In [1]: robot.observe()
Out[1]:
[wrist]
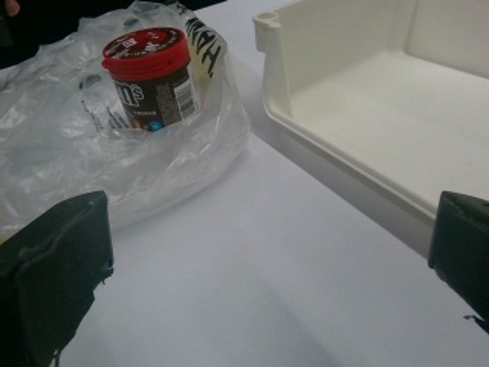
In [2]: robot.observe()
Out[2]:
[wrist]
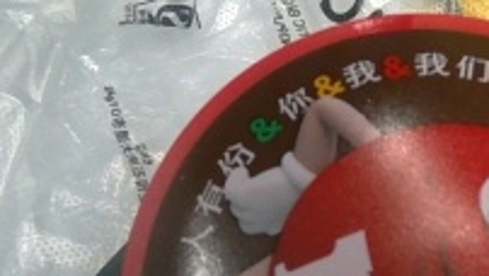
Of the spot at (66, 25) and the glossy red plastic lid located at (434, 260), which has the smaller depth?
glossy red plastic lid located at (434, 260)
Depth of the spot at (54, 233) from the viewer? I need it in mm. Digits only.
139
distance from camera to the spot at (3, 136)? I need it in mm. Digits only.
133
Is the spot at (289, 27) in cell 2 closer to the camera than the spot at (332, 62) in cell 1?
yes
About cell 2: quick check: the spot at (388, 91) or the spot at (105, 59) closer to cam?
spot at (388, 91)
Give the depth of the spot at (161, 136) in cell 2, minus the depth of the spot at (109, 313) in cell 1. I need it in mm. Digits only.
-26
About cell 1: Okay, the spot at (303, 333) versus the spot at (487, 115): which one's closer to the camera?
spot at (303, 333)
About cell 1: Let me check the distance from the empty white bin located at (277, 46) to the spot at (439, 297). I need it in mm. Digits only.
184
